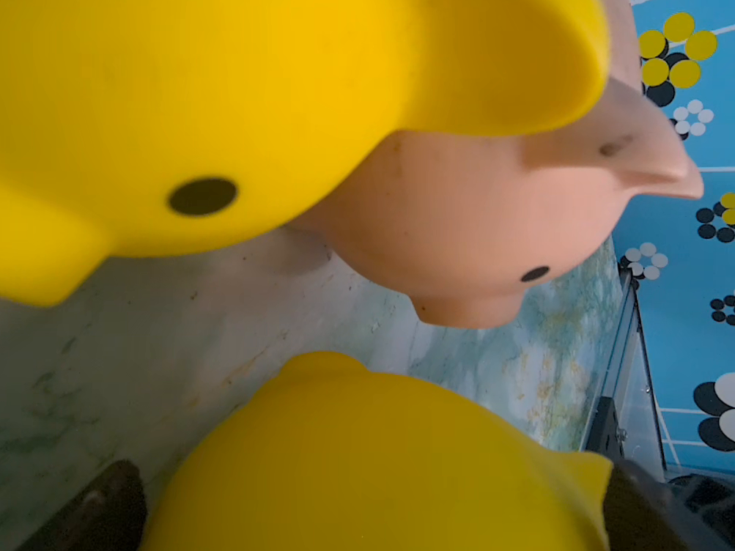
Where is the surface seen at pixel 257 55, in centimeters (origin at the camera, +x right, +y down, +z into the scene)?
(-1.1, -2.1, 4.8)

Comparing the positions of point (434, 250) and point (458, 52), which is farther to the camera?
point (434, 250)

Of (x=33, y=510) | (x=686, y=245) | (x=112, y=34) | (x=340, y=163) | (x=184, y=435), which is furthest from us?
(x=686, y=245)

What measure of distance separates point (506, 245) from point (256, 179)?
68 millimetres

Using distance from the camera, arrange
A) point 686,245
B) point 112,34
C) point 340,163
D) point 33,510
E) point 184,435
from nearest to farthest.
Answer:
point 112,34
point 340,163
point 33,510
point 184,435
point 686,245

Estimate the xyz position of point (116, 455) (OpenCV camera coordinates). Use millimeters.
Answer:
(-52, 34, 106)

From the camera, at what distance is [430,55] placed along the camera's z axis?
0.187 feet

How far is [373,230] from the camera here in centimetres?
11.2

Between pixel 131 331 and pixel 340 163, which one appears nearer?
pixel 340 163

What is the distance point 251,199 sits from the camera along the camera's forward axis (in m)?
0.062

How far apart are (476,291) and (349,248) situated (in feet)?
0.107

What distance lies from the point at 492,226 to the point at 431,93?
0.165 feet

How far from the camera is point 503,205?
4.13 inches

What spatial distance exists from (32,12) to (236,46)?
0.058ft

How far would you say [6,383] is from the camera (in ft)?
0.292

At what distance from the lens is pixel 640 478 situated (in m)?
0.092

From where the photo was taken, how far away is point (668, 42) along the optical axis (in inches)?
19.93

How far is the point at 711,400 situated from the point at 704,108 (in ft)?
1.123

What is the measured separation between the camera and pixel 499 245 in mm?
110

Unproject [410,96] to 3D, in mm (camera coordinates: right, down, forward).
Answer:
(6, -22, 62)

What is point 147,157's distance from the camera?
0.052m

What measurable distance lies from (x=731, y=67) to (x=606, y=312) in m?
0.276

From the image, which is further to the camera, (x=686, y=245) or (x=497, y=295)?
(x=686, y=245)
